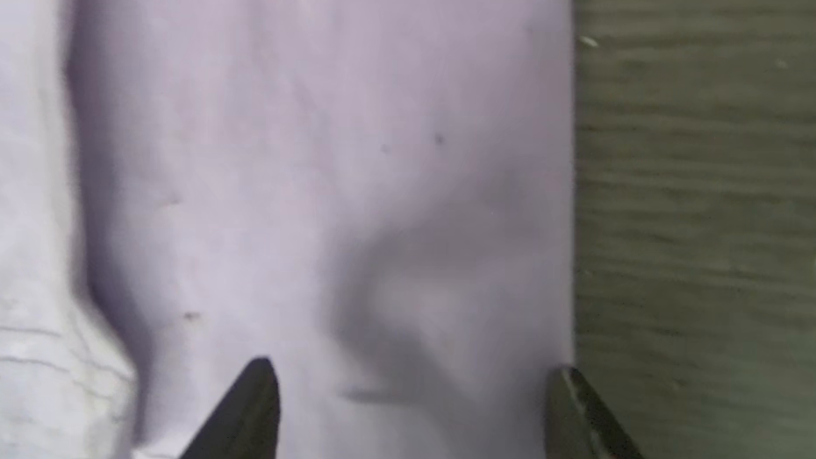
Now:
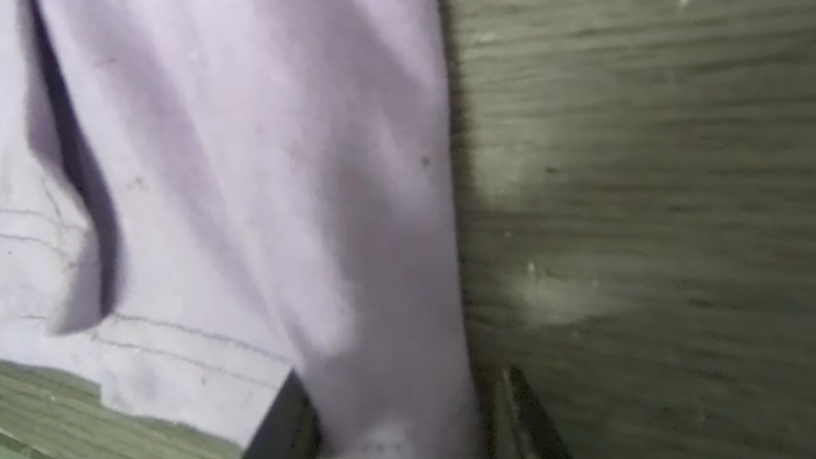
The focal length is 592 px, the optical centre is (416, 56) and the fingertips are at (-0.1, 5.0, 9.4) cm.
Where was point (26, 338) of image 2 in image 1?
out of view
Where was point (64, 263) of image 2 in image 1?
[97, 408]
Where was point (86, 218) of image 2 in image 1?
[128, 365]
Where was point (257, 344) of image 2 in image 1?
out of view
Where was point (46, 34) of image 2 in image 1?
[96, 163]
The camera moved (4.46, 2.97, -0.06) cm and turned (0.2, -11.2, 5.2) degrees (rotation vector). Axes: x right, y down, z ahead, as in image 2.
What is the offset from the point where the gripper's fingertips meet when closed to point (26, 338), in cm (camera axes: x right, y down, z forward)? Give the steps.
Match in image 1: out of view, so can't triangulate
Depth ≈ 15.3 cm
Right of the camera ≈ -10.1 cm
Down from the camera ≈ 6.8 cm
Offset = (right, down, depth) − fingertips = (-10.1, 6.8, 15.3) − (-0.1, 5.0, 9.4) = (-10.0, 1.8, 5.9) cm
Would closing now pinch that exact spot? no
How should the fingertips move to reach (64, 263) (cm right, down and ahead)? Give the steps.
Match in image 1: (97, 408)
Lens distortion: small
With the camera's turn undone = (97, 408) rotated by (-0.2, 11.2, -5.2) degrees = (263, 405)
Parallax in x = 263 − 64 = 199 px
Pixels from centre = 263 − 416 = -153 px
Depth = (focal length × move right − pixels from centre × move ahead) ÷ parallax = (592 × 4.46 − (-153) × (-0.06)) ÷ 199 = (2640.32 − 9.18) ÷ 199 = 2631.14 ÷ 199 = 13.2 cm
Right of the camera ≈ -7.8 cm
Down from the camera ≈ 4.3 cm
Offset = (right, down, depth) − fingertips = (-7.8, 4.3, 13.2) − (-0.1, 5.0, 9.4) = (-7.7, -0.7, 3.8) cm
Would closing now pinch that exact spot? no
